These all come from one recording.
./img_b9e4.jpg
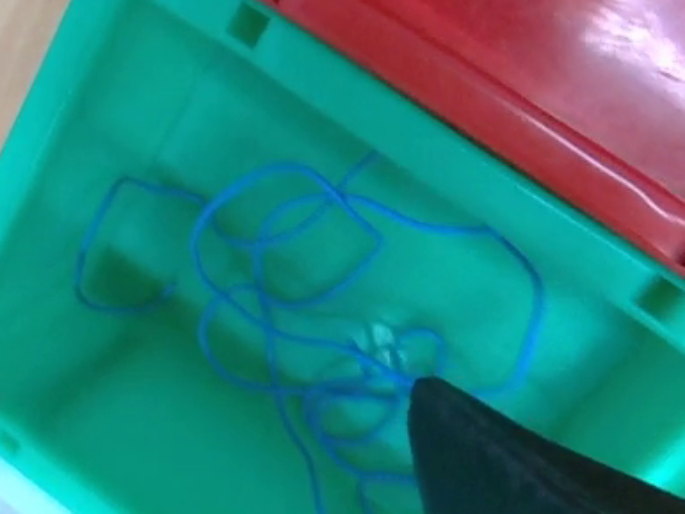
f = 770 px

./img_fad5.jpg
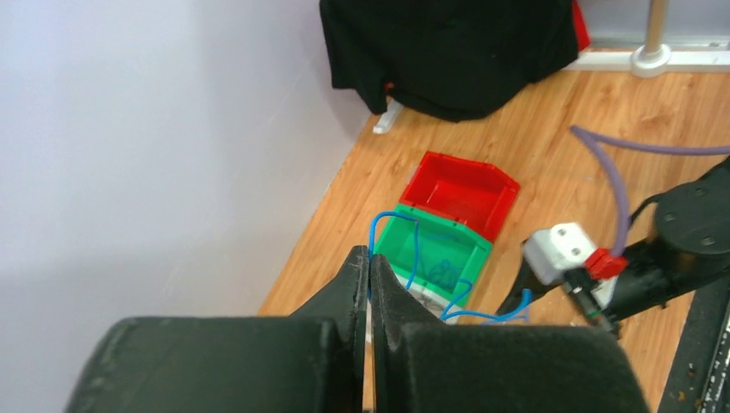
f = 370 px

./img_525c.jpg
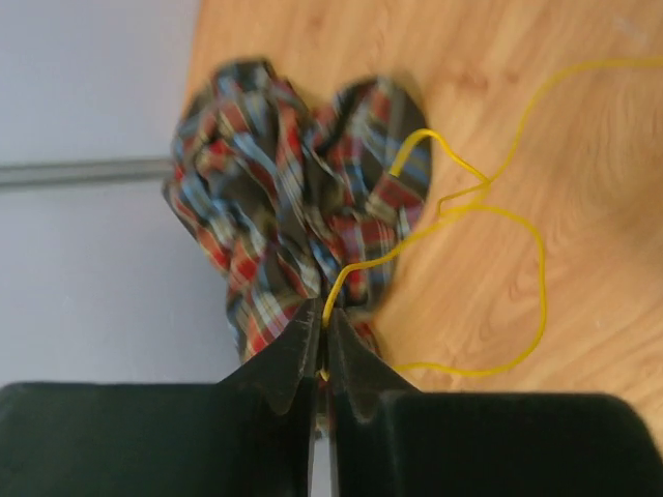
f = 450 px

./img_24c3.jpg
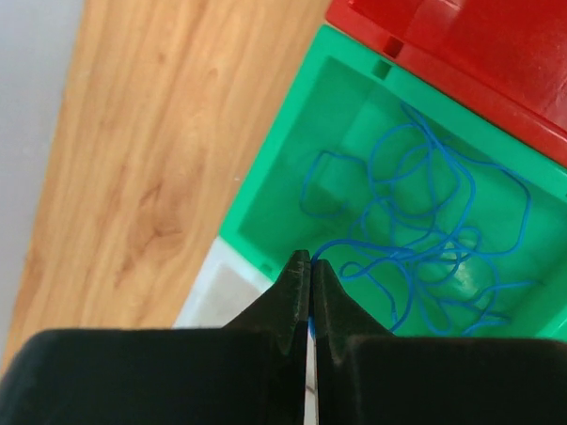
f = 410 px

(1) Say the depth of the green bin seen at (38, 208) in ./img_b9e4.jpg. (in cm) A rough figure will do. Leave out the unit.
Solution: 17
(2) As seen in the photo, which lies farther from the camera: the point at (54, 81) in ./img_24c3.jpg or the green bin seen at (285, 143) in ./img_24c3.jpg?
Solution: point at (54, 81) in ./img_24c3.jpg
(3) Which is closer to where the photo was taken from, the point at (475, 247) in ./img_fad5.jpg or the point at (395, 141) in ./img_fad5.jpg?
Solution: point at (475, 247) in ./img_fad5.jpg
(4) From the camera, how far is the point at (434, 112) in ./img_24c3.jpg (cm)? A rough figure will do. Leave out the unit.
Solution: 16
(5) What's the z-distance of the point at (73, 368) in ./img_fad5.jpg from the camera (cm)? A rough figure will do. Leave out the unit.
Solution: 58
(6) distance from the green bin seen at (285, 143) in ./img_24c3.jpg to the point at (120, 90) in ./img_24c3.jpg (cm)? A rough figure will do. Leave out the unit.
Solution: 22
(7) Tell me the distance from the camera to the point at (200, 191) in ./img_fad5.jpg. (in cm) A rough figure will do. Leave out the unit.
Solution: 66
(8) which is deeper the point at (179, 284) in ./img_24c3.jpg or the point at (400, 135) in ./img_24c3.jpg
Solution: point at (179, 284) in ./img_24c3.jpg
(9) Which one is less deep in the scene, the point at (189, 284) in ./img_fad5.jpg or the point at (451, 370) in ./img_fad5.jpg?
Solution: point at (451, 370) in ./img_fad5.jpg
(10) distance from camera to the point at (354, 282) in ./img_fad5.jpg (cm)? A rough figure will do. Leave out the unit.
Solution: 10
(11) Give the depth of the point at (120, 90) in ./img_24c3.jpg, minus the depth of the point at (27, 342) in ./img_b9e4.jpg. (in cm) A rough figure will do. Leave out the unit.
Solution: 16
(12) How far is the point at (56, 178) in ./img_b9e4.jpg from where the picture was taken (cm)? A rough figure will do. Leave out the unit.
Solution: 17
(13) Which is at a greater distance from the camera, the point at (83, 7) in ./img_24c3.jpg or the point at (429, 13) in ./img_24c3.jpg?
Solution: point at (83, 7) in ./img_24c3.jpg
